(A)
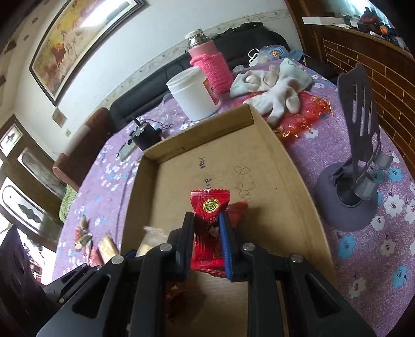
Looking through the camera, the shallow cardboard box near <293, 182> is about 13.2 cm away.
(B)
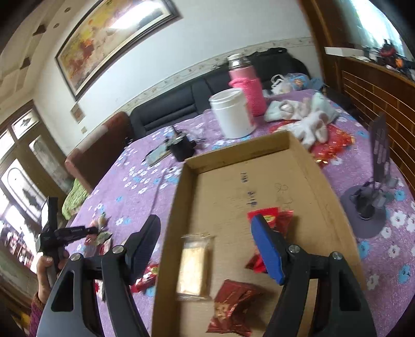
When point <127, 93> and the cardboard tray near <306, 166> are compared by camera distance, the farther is point <127, 93>.
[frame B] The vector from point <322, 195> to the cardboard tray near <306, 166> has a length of 5.8 cm.
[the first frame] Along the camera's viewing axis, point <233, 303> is 10.9 cm out.
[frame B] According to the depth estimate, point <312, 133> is 24.5 cm from the camera.
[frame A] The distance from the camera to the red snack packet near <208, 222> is 12.0 cm.
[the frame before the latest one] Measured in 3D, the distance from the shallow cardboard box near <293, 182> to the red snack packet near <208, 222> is 8.6 cm.
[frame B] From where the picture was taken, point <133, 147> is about 69.0 cm away.
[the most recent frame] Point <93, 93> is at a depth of 158.8 cm.
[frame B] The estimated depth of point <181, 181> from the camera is 27.6 cm.
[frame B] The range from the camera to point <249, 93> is 37.0 cm.
